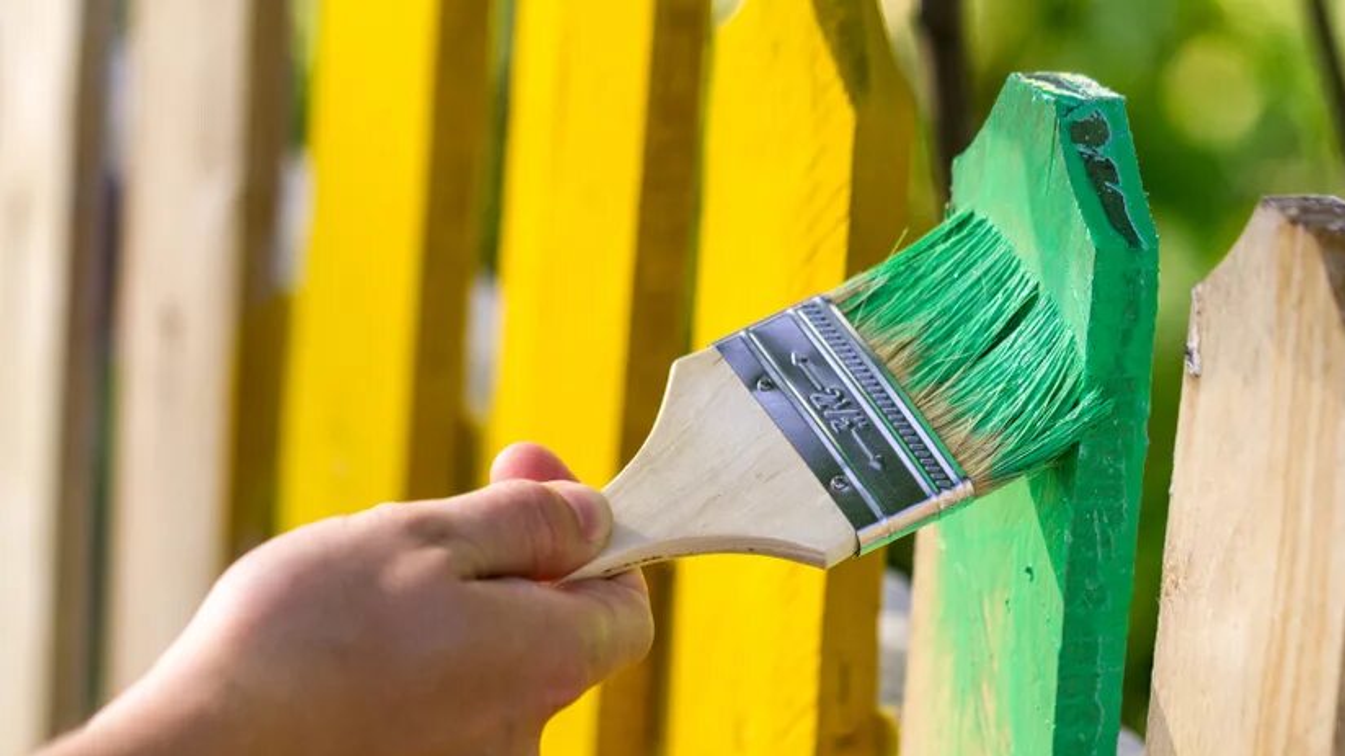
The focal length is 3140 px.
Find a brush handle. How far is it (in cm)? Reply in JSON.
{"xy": [719, 482], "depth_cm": 80.4}
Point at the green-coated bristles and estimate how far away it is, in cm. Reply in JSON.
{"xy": [976, 348], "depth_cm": 81.1}
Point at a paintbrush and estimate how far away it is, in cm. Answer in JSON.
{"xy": [859, 410], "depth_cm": 80.3}
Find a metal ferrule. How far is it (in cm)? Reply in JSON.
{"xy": [846, 420], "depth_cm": 80.0}
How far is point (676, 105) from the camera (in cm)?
102.4
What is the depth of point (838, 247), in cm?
92.5
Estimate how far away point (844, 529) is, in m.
0.781
